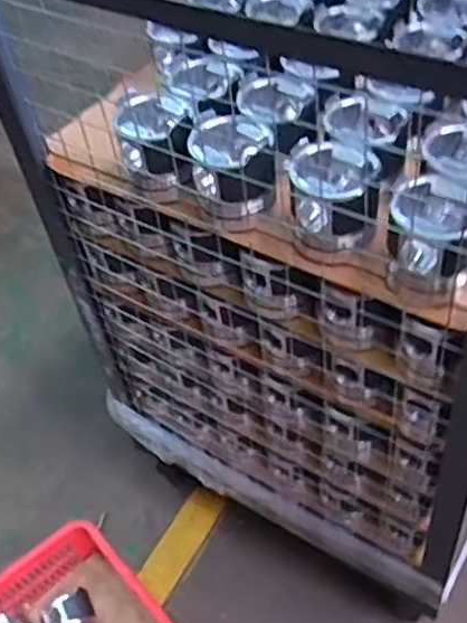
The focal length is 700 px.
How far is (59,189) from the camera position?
0.990 m

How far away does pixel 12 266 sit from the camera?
7.479ft

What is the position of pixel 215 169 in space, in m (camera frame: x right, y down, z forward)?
(-0.019, -0.157, 0.776)

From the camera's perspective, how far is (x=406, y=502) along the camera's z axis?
3.308ft

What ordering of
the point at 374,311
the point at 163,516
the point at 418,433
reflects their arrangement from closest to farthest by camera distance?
the point at 374,311, the point at 418,433, the point at 163,516

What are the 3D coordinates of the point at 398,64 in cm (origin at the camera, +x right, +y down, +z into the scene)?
(12.6, -18.8, 52.8)

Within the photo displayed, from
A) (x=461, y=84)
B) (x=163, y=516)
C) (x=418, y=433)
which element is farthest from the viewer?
(x=163, y=516)

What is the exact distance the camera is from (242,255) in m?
0.839

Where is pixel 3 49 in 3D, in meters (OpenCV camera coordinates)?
(-0.275, -0.315, 0.854)

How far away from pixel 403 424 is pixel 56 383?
1.227 m

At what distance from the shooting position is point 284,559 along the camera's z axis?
4.682 ft

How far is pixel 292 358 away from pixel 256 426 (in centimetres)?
23.5

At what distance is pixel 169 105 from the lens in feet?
2.866

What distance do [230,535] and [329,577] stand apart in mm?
218

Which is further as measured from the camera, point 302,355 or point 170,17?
point 302,355

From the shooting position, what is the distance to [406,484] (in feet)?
3.192

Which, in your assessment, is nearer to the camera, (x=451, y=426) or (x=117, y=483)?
(x=451, y=426)

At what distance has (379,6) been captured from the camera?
1000 mm

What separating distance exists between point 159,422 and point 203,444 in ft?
0.353

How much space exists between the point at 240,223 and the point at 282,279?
0.082 meters

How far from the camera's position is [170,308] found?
3.380 feet

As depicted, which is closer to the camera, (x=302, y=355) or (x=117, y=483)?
(x=302, y=355)

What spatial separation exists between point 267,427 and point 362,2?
0.652 m
